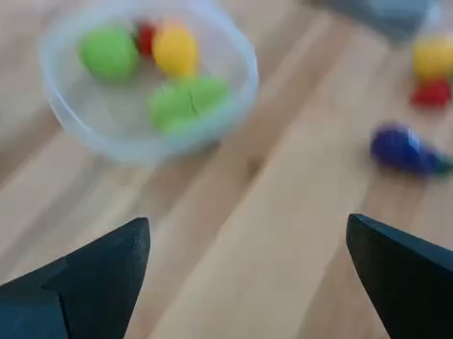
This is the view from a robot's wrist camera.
the small red strawberry located at [431, 97] offset above or below gripper aim (wrist camera) ... 2.4 cm up
alignment offset from the gripper's centerline to the small yellow fruit located at [175, 47] ... 4.7 cm to the left; 6.8 cm up
lateral move to align with the small red strawberry located at [431, 97] ... 20.0 cm to the right
